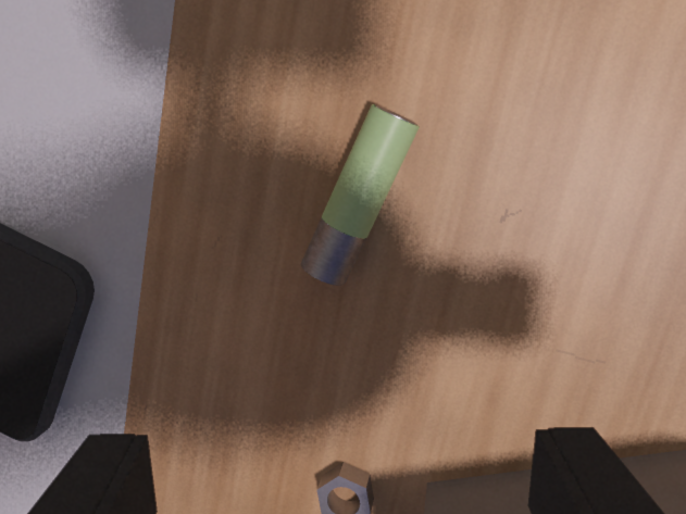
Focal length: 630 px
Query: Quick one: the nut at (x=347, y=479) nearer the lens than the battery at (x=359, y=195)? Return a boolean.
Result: false
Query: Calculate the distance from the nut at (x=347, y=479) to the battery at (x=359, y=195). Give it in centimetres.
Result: 9.1 centimetres
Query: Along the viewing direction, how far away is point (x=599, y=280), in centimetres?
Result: 17.6 centimetres
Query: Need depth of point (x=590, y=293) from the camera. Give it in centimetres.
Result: 17.8 centimetres
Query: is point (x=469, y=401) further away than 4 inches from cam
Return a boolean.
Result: true
